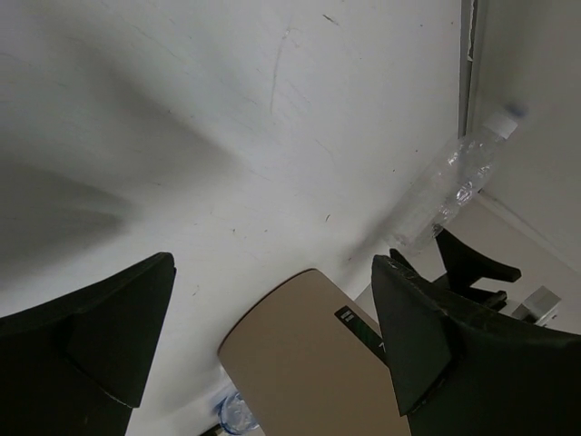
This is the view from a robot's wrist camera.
(1) closest to cam between the spot at pixel (x=570, y=212) and the spot at pixel (x=544, y=231)?
Solution: spot at pixel (x=570, y=212)
(2) distance camera the spot at pixel (x=15, y=284)
Report lengths in centimetres. Digits only.
Solution: 14
(3) Distance of the spot at pixel (x=300, y=213) relative to the spot at pixel (x=191, y=352) in centimetres? Digits only.
Solution: 17
(4) Can you see whether the spot at pixel (x=513, y=79) or the spot at pixel (x=36, y=199) is farther from the camera?
Solution: spot at pixel (x=513, y=79)
